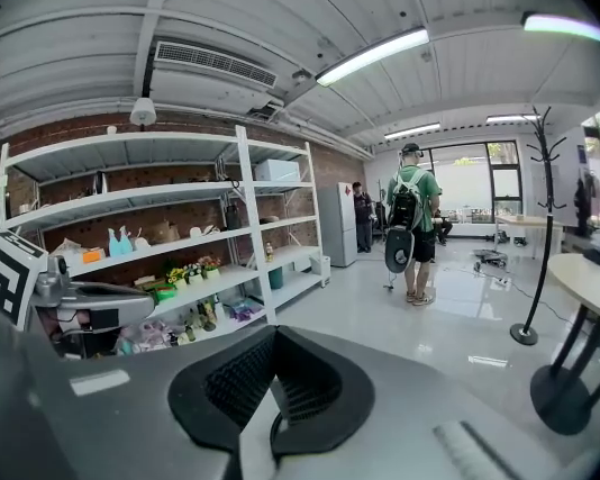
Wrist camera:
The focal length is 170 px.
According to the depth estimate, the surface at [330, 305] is 1.86 m from the camera.
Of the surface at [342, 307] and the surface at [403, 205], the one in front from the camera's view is the surface at [403, 205].
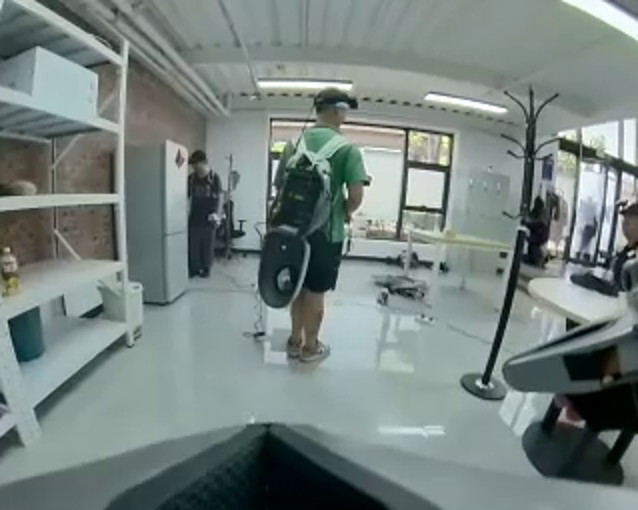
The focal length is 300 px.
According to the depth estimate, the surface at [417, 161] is 5.31 m from the camera.
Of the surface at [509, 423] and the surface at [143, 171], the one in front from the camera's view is the surface at [509, 423].
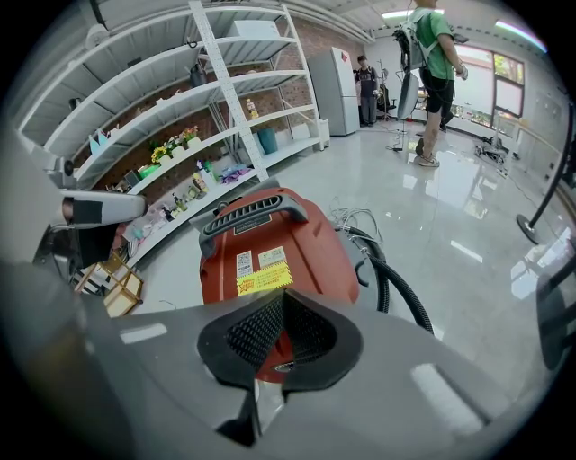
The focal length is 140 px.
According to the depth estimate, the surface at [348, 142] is 1.70 m from the camera.
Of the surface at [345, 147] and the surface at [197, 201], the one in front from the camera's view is the surface at [197, 201].
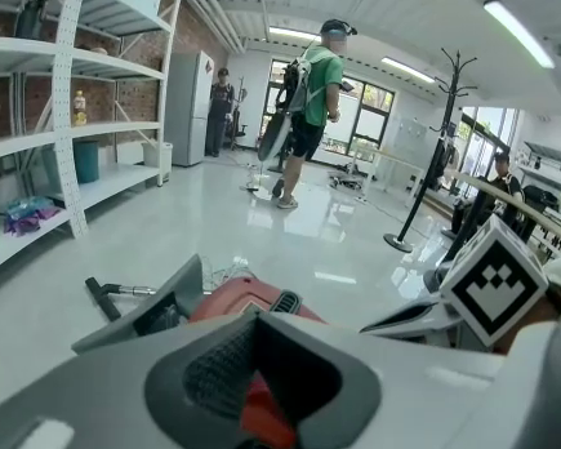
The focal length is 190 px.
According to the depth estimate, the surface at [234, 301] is 0.27 m from the camera.
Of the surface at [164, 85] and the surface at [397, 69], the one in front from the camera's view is the surface at [164, 85].
